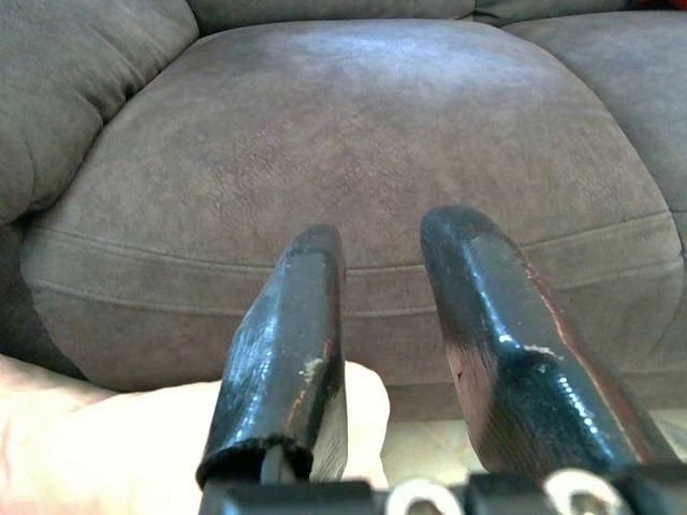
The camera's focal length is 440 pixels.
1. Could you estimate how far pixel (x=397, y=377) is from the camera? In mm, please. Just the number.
380
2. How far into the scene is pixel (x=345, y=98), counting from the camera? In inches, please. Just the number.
14.6
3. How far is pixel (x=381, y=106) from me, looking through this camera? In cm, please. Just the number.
36.3
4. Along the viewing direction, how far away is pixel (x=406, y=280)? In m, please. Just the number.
0.319
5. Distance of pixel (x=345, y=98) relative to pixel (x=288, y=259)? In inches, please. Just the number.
12.9
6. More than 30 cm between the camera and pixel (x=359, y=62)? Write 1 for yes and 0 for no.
1
